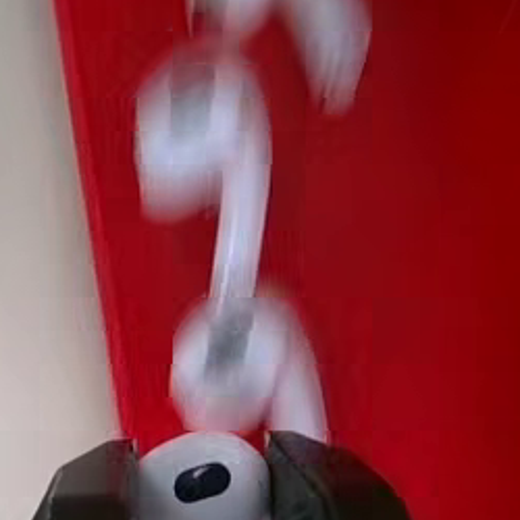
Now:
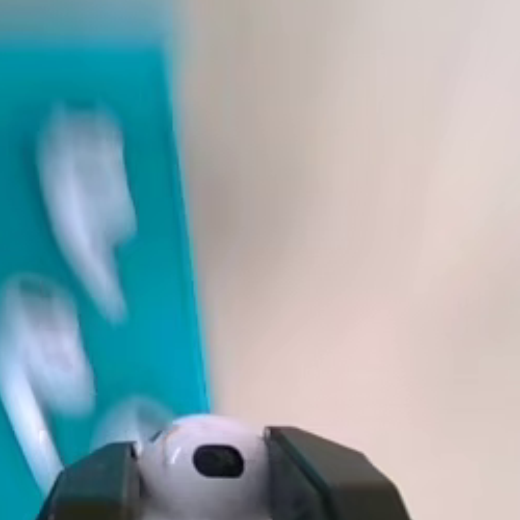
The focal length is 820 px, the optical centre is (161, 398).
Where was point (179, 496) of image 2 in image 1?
moved
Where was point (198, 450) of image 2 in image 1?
moved
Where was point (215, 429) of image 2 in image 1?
moved
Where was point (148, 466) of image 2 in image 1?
moved
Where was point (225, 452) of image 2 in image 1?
moved
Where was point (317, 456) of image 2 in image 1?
on the gripper
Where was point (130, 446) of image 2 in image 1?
on the gripper
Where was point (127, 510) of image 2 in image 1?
on the gripper
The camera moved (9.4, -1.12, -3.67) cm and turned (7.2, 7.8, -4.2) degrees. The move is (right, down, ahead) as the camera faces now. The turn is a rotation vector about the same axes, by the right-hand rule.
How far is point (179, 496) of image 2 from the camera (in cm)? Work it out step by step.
In image 1: it moved, so can't triangulate
Estimated depth ≈ 9.8 cm
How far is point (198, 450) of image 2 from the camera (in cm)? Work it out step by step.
In image 1: it moved, so can't triangulate
Estimated depth ≈ 9.9 cm
